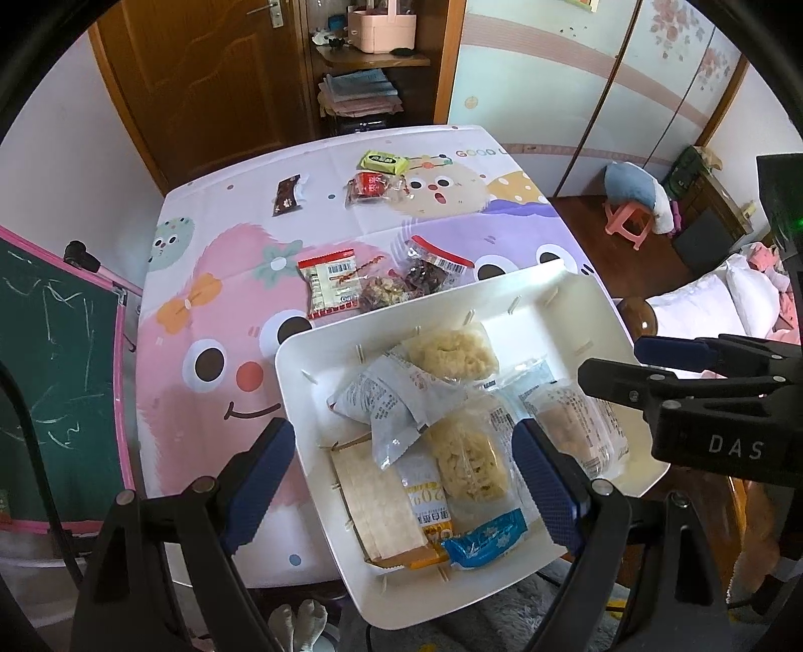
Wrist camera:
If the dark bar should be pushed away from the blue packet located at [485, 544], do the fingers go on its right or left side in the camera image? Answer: right
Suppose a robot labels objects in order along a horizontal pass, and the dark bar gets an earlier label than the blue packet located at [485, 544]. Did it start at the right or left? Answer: left
